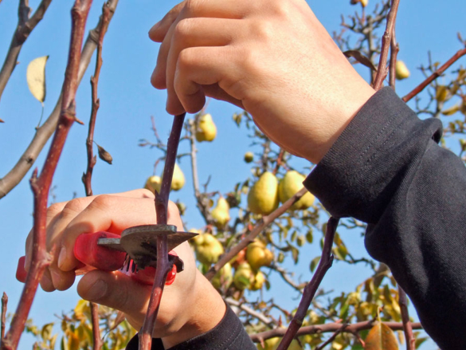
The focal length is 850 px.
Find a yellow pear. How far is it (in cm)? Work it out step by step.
Location: (264, 194)
Endpoints: (258, 214), (270, 172)
Size in the image = sqrt((270 - 258)**2 + (214 - 172)**2) = 44 px
Physical size ~ 8.5 cm
Distance = focal length * physical size / size in the image = 850 * 8.5 / 44 = 164.2 cm
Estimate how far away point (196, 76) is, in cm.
59.4
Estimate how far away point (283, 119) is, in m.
0.59
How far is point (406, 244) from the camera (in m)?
0.59
